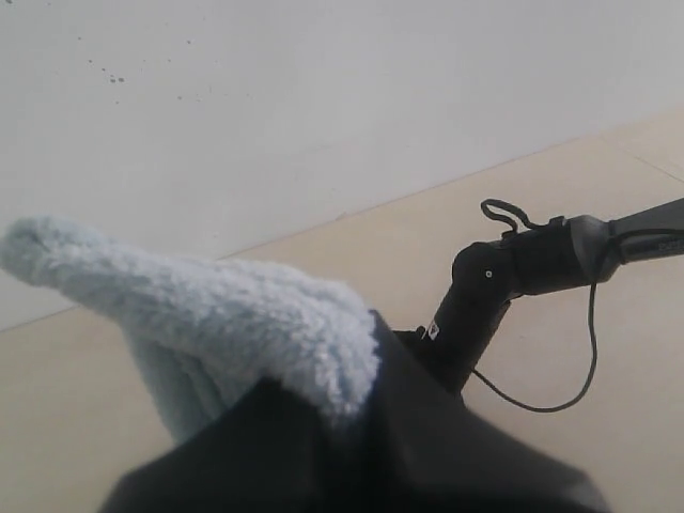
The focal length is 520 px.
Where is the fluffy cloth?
In the gripper's jaws
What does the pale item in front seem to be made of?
Soft, fluffy fabric
Let me know how far beyond the spot at pixel column 312, row 32 the spot at pixel column 243, row 249 sits along the viewing direction. Answer in metres. Leave out the unit.
0.158
Is it the spot at pixel column 118, row 204 or the spot at pixel column 626, row 494 that's closer to the camera?
spot at pixel column 626, row 494
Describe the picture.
A dark gripper in the foreground holds a fluffy pale cloth above a light tan surface, with a black and grey robot arm on the right and a pale wall behind.
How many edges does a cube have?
Twelve
Camera distance of the towel located at column 203, row 300? Answer in metres. Leave out the unit.
0.106
Estimate depth: the table located at column 599, row 352. Answer in metres. Leave out the unit.
0.663
